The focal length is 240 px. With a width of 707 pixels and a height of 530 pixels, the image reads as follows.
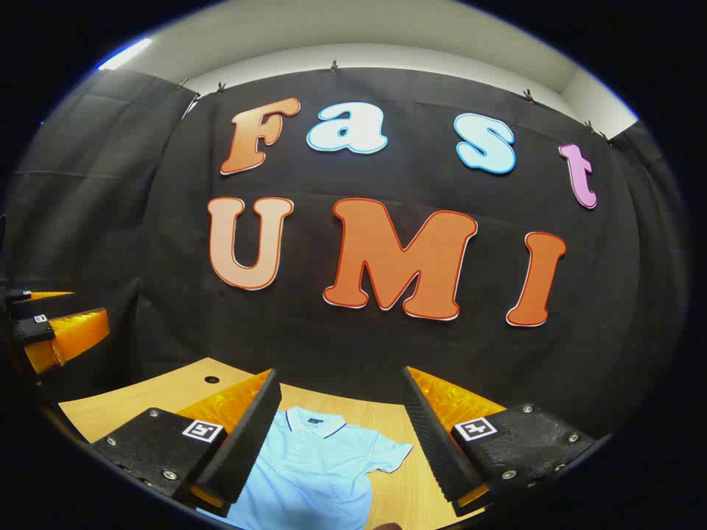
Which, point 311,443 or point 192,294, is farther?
point 192,294

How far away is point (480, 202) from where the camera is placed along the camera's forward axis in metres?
0.55

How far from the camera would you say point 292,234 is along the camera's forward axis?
629mm

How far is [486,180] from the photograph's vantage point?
1.777ft

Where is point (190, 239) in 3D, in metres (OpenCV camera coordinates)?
(-0.545, -0.102, 0.653)

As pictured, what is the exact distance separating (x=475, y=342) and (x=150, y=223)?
3.703 ft

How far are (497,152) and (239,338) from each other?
1069mm

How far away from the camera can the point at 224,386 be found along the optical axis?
600mm

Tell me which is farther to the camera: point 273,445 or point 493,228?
point 493,228

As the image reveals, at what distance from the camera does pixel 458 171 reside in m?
0.55

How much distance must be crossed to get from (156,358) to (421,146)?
3.871ft

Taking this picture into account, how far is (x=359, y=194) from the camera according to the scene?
591mm

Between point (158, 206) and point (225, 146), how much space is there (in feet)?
1.09

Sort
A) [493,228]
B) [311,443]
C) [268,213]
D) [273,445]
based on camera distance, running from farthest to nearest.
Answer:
1. [268,213]
2. [493,228]
3. [311,443]
4. [273,445]

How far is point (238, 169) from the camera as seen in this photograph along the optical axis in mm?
636

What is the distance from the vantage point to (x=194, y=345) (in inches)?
25.54

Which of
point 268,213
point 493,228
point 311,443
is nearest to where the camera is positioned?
point 311,443

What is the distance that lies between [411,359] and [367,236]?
16.48 inches

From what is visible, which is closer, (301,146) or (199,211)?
(301,146)

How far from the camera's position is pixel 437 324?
600 millimetres

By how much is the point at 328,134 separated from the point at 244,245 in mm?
452

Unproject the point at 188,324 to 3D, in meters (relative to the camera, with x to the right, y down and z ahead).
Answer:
(-0.565, 0.231, 0.647)

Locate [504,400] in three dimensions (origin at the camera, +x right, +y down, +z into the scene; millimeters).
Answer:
(565, 549, 594)
